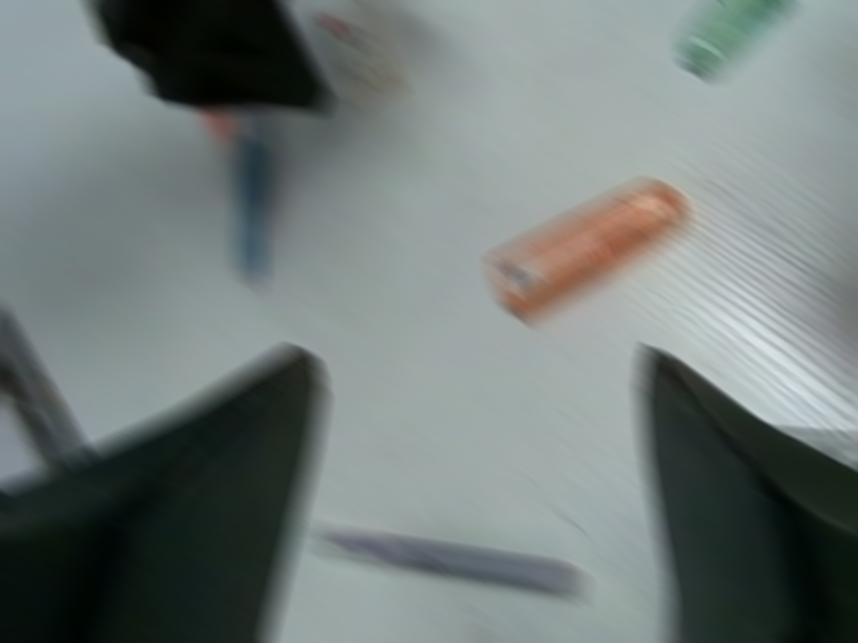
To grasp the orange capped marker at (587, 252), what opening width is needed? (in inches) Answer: To fit around the orange capped marker at (587, 252), the fingers should spread 1.0 inches.
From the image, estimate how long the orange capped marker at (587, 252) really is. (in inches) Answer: The estimate for the length of the orange capped marker at (587, 252) is 3.4 inches.
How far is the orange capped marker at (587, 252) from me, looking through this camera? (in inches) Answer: The z-distance from the camera to the orange capped marker at (587, 252) is 12.8 inches.
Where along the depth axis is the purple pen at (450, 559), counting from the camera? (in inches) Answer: Relative to the camera, the purple pen at (450, 559) sits at a depth of 12.3 inches.
